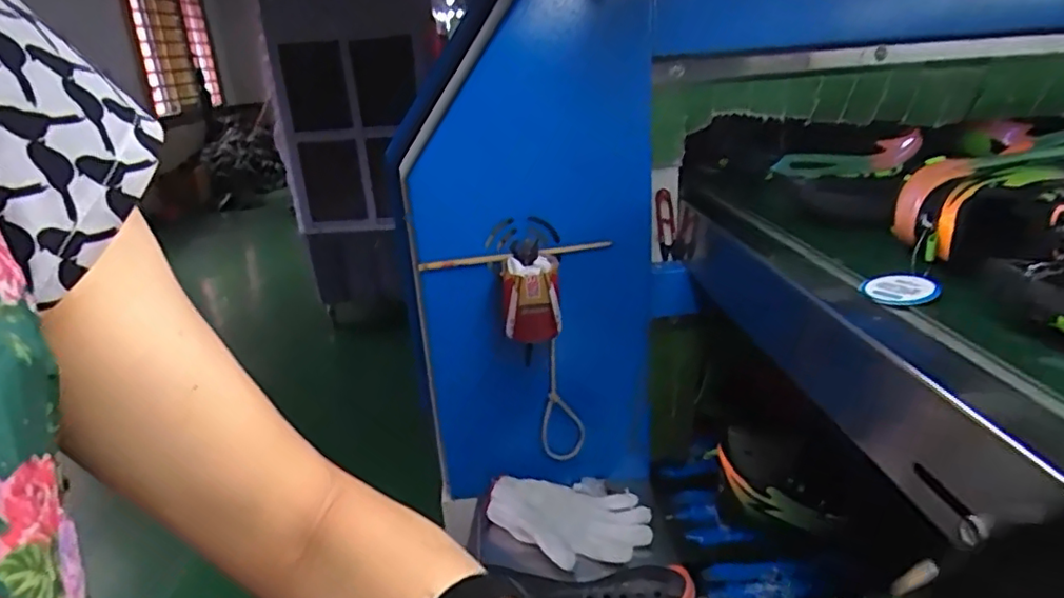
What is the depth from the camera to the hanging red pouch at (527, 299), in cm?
74.0
